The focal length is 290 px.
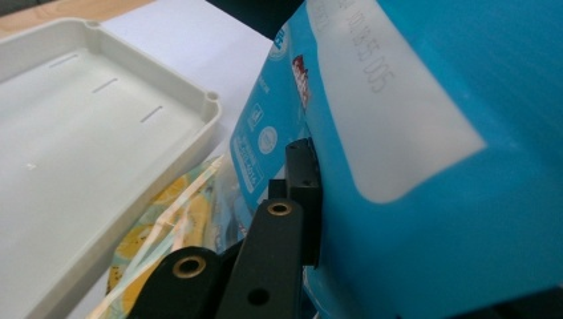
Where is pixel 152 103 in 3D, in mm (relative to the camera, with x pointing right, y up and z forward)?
(-152, 67, 338)

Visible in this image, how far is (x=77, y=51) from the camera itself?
0.342 metres

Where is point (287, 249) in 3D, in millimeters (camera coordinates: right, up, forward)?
(1, -19, 60)

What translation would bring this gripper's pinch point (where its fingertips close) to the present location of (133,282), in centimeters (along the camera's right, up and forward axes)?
(-11.3, -8.3, 8.8)

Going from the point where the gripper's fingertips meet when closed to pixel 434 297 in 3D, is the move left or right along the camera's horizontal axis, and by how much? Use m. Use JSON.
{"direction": "right", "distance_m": 0.020}

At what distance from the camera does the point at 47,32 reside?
30.6 cm

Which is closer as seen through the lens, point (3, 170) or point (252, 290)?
point (252, 290)

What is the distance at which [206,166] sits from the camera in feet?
0.997

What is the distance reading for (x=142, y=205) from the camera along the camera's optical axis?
9.79 inches

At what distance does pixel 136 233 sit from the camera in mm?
237

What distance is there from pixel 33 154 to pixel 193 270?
287 millimetres

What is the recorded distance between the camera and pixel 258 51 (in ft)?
1.578

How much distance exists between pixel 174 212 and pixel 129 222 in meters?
0.037

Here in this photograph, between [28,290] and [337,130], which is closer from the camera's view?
[337,130]

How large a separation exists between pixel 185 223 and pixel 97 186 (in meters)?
0.102

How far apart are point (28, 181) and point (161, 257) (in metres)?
0.142

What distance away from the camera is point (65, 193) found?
24.9cm

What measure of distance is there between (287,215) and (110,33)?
0.363 meters

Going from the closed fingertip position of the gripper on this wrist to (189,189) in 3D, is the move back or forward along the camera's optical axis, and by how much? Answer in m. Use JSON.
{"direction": "forward", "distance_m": 0.151}

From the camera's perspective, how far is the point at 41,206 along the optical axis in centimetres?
23.7

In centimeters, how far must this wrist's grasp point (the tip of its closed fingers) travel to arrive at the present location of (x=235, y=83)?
33.3

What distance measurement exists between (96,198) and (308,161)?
0.241 m

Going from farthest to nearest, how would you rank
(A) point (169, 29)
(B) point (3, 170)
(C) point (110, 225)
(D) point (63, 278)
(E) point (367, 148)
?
(A) point (169, 29) > (B) point (3, 170) > (C) point (110, 225) > (D) point (63, 278) > (E) point (367, 148)

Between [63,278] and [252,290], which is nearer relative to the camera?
[252,290]

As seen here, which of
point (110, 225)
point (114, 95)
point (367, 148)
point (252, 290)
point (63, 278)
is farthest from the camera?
point (114, 95)

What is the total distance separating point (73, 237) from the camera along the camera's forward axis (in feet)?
0.761

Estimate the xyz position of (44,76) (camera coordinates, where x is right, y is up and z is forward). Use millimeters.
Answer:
(-255, 90, 307)
